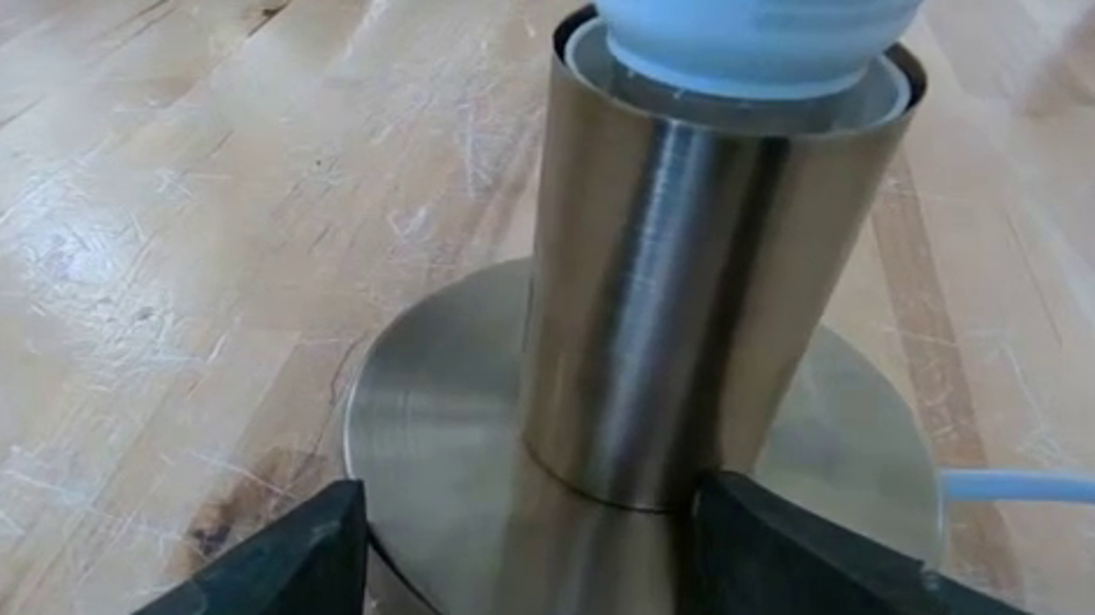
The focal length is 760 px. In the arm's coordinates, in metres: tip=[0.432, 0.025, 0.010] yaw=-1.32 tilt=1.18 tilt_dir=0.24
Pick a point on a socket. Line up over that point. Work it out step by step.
Socket: at (713, 305)
Going straight down, the gripper lands at: (535, 530)
Offset right in the image ≈ 0.016 m
Offset up in the image ≈ 0.003 m
Image right, in the arm's axes = (cos(yaw), sin(yaw)) = (cos(-1.32), sin(-1.32)) = (0.248, -0.969)
Image up, in the arm's axes = (-sin(yaw), cos(yaw)) = (0.969, 0.248)
Move = offset right × image right + offset up × image up = 0.016 × (0.248, -0.969) + 0.003 × (0.969, 0.248) = (0.007, -0.015) m
Goal = tip + move = (0.432, 0.025) + (0.007, -0.015) = (0.439, 0.010) m
Distance to move = √(0.007² + (-0.015)²) = 0.017 m
Already lined up (within 0.02 m)? 0.017 < 0.02, so yes
